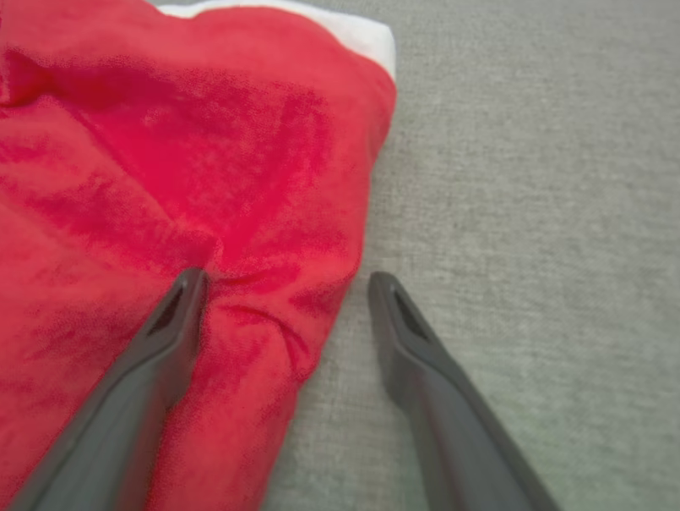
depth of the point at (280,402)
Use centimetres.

approximately 8.3 cm

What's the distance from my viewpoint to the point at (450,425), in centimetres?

approximately 7.0 cm

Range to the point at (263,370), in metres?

approximately 0.085 m

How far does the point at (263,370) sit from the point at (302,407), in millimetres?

approximately 13 mm

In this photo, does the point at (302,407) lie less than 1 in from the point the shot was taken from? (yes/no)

no

